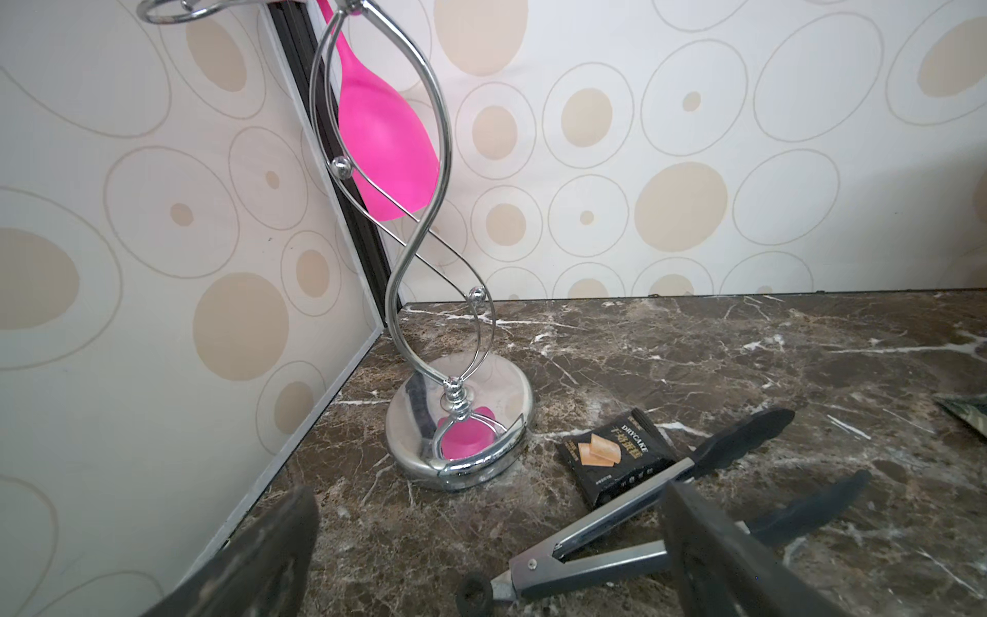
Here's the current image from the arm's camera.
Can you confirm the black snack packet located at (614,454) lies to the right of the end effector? Yep.
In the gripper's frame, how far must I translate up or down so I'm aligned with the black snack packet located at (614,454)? 12.5 centimetres down.
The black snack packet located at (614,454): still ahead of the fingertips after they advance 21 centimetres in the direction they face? Nope.
